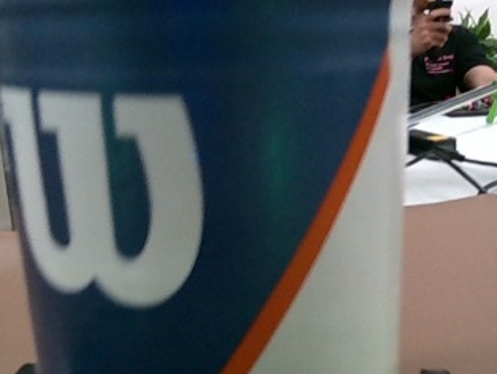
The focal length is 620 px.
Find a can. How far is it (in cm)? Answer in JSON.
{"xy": [201, 254], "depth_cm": 8.8}
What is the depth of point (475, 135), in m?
1.059
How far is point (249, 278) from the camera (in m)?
0.089
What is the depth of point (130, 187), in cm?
8.6
